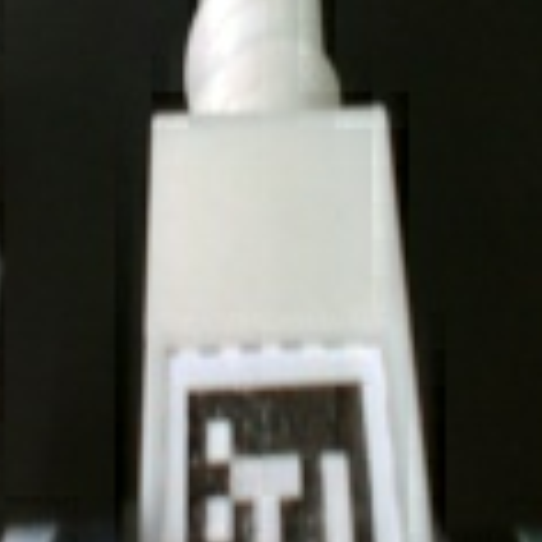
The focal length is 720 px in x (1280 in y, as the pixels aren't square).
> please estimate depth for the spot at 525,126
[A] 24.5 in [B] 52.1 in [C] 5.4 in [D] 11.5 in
C
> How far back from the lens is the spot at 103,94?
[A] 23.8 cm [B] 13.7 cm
B
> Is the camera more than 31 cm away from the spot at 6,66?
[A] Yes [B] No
B
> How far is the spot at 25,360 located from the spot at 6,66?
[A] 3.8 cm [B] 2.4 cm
A
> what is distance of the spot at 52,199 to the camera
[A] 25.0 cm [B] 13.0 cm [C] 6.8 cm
B
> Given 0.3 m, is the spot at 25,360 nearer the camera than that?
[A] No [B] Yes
B
